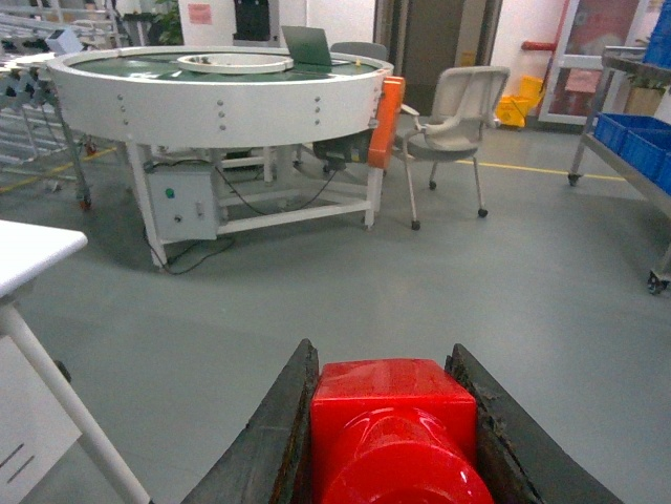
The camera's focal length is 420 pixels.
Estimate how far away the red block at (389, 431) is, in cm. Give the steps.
Actual span ≈ 2.9 cm
Edge pixels: (311, 431), (474, 431)
Span in pixels = 474 − 311 = 163 px
Distance = focal length × actual span ÷ span in pixels = 420 × 2.9 ÷ 163 = 7.5 cm
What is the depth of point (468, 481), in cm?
5.9
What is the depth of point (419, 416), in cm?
7.7
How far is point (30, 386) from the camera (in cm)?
76.0
